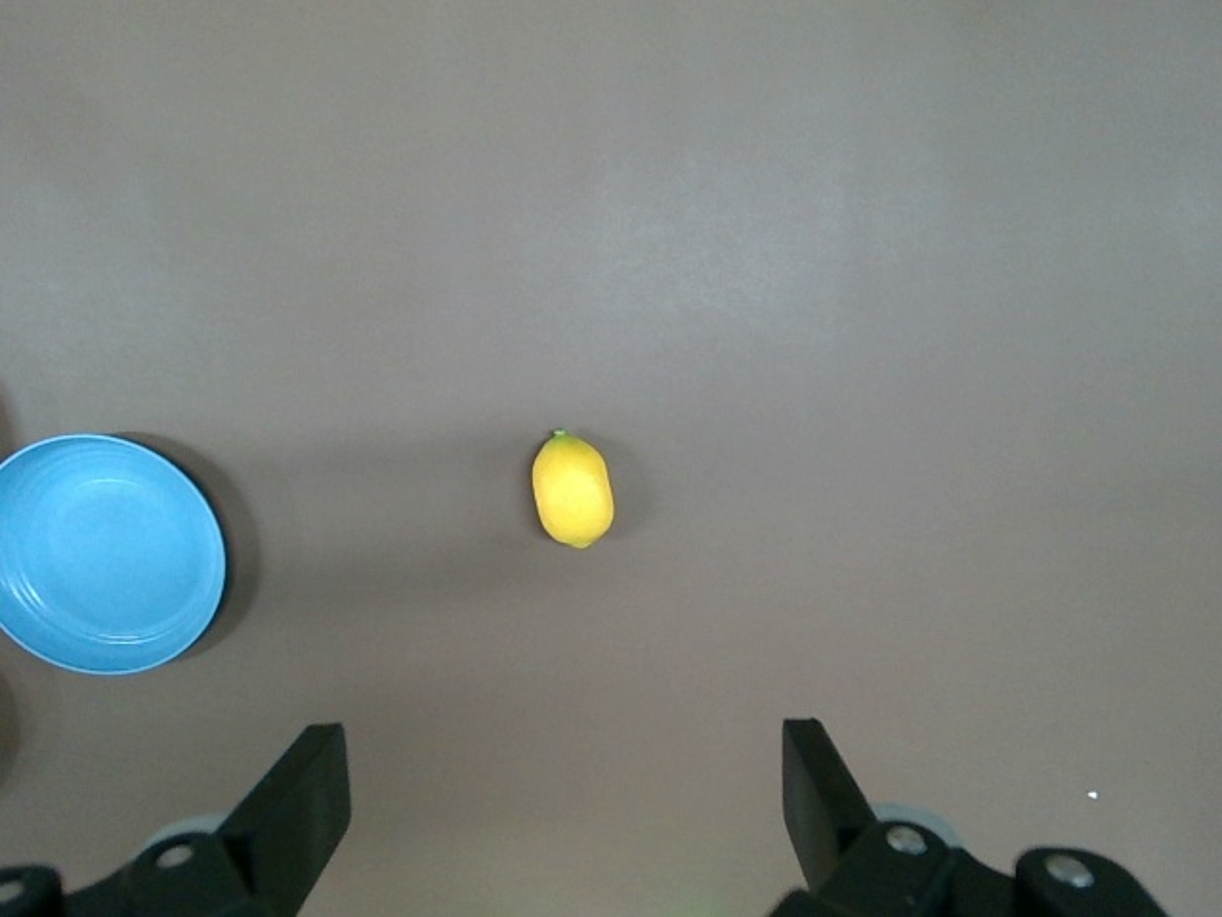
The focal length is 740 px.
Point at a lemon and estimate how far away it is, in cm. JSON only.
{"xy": [575, 501], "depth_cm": 55.1}
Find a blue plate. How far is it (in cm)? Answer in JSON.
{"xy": [111, 549], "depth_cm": 60.7}
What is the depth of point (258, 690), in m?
0.63
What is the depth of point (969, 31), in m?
0.56
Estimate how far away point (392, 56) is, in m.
0.55
